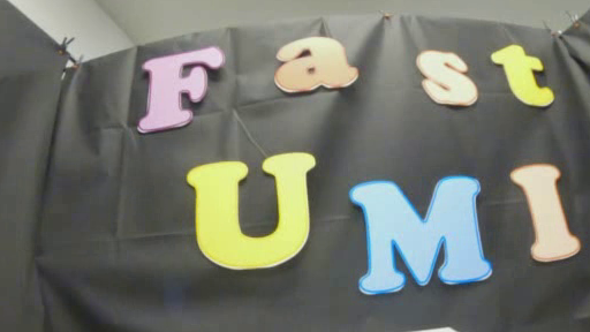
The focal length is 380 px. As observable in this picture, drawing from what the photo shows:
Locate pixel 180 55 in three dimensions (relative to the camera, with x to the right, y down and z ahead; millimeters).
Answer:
(-401, -476, 1256)

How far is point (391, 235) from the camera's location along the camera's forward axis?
92.8 cm

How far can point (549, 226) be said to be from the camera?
0.899 meters

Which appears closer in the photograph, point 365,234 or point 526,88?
point 365,234

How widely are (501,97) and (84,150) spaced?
1380 millimetres

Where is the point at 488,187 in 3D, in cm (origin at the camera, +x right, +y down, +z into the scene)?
(56.0, 4.1, 97.1)

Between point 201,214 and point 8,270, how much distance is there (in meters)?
0.589

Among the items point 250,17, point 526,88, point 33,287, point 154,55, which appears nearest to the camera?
point 33,287

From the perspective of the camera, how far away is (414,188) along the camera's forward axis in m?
0.978

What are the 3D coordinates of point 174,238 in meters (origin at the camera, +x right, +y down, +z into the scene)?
(-0.323, 0.210, 0.929)

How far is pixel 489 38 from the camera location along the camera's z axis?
123.5 cm

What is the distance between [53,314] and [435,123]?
1.307m

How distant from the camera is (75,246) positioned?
35.93 inches

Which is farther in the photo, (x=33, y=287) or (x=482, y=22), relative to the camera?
(x=482, y=22)

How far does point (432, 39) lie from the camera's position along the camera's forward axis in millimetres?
1219

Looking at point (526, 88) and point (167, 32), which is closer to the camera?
point (526, 88)

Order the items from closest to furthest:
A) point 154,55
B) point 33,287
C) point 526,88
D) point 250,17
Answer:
point 33,287 < point 526,88 < point 154,55 < point 250,17

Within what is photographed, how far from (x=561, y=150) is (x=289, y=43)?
1.002 m

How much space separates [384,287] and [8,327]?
1025mm

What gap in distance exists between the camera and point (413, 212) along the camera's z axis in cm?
95.0

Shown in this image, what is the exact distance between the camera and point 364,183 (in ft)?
3.241

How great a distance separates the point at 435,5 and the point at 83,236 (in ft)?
8.374

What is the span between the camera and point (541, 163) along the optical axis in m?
0.996
